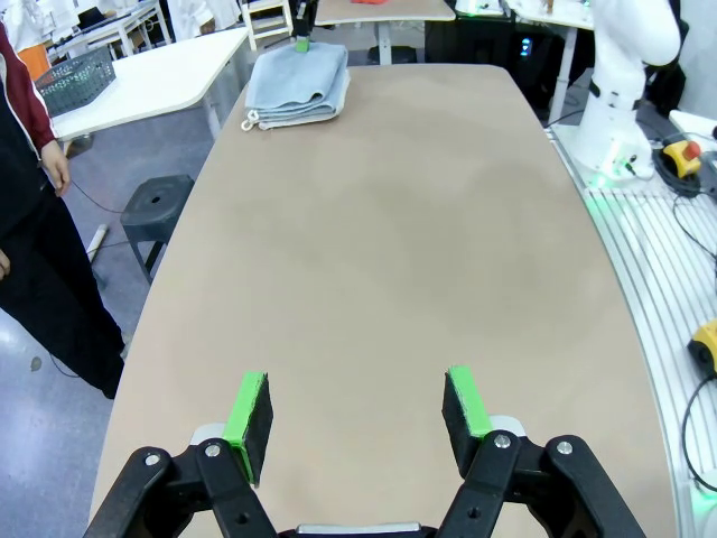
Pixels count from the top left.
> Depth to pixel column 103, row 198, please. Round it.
It's roughly 214 cm from the lens.
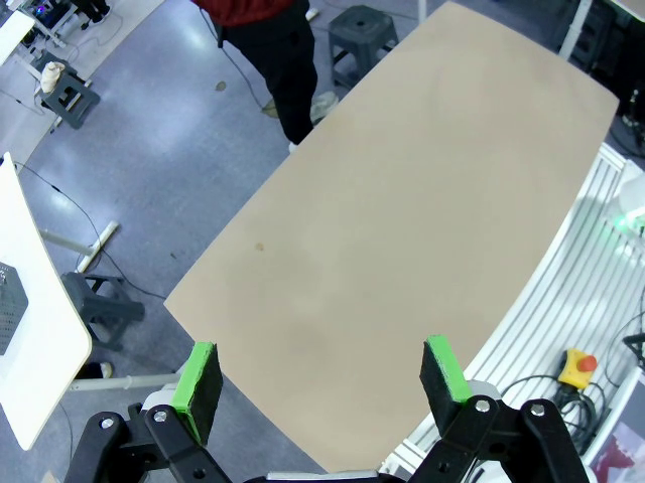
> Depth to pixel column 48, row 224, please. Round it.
It's roughly 218 cm from the lens.
